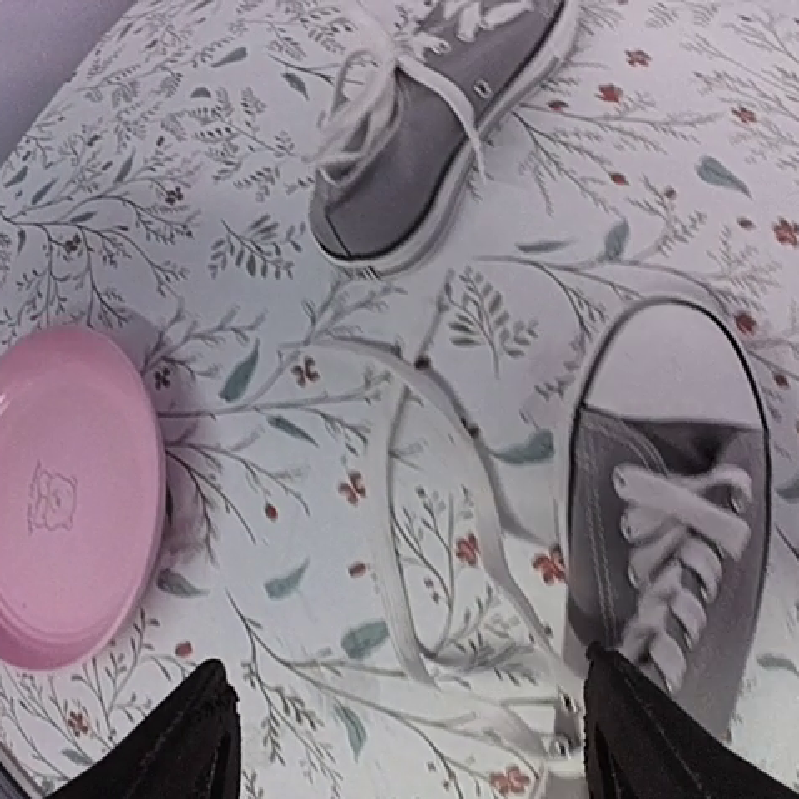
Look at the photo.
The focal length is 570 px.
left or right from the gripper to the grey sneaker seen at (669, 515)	right
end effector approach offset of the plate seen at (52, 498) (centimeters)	17.0
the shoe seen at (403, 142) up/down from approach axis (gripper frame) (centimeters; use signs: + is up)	+8.9
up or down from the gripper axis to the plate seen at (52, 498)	down
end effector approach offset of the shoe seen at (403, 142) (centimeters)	19.1
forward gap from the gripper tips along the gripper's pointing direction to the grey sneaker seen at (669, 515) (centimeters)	7.0
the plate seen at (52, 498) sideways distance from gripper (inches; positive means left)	+8.1
